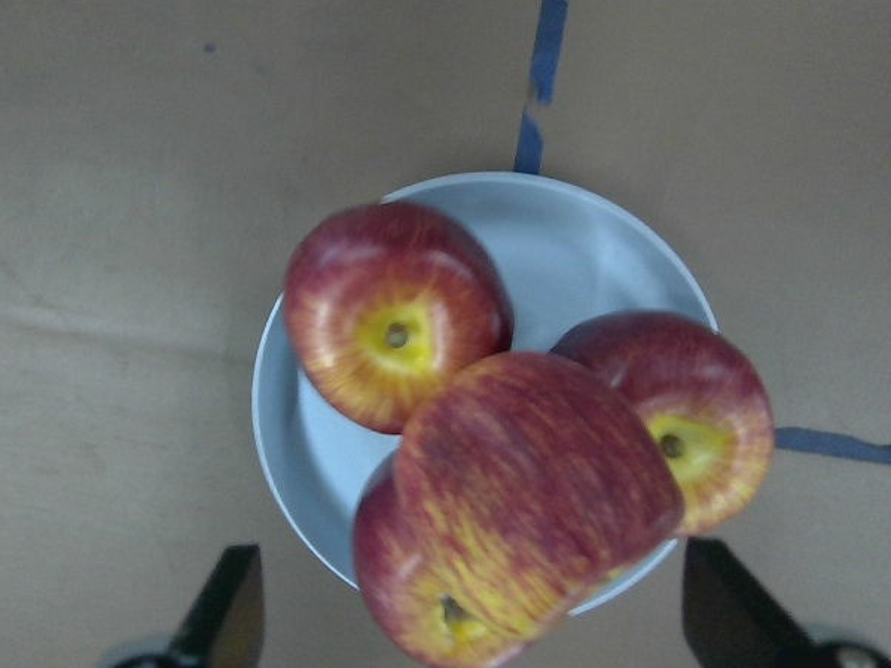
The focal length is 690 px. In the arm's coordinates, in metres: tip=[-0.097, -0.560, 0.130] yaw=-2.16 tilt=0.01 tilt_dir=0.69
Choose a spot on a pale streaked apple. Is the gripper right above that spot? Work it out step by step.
Pale streaked apple: pixel (533, 475)
Where the gripper would land: (467, 540)
Gap right in the picture ≈ 0.015 m
Gap up in the picture ≈ 0.019 m
Picture right, in the arm's axes = (cos(yaw), sin(yaw)) = (cos(-2.16), sin(-2.16)) = (-0.556, -0.831)
Picture up, in the arm's axes = (-sin(yaw), cos(yaw)) = (0.831, -0.556)
Move = gap right × picture right + gap up × picture up = 0.015 × (-0.556, -0.831) + 0.019 × (0.831, -0.556) = (0.007, -0.023) m
Goal = tip + move = (-0.097, -0.560) + (0.007, -0.023) = (-0.090, -0.583) m
Length of the move = √(0.007² + (-0.023)²) = 0.024 m
Lined up (within 0.02 m)? 0.024 ≥ 0.02, so no
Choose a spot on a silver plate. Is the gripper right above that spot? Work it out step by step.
Silver plate: pixel (594, 237)
Where the gripper would land: (467, 540)
Gap right in the picture ≈ 0.054 m
Gap up in the picture ≈ 0.074 m
Picture right, in the arm's axes = (cos(yaw), sin(yaw)) = (cos(-2.16), sin(-2.16)) = (-0.556, -0.831)
Picture up, in the arm's axes = (-sin(yaw), cos(yaw)) = (0.831, -0.556)
Move = gap right × picture right + gap up × picture up = 0.054 × (-0.556, -0.831) + 0.074 × (0.831, -0.556) = (0.031, -0.086) m
Goal = tip + move = (-0.097, -0.560) + (0.031, -0.086) = (-0.066, -0.646) m
Length of the move = √(0.031² + (-0.086)²) = 0.091 m
Lined up (within 0.02 m)? 0.091 ≥ 0.02, so no
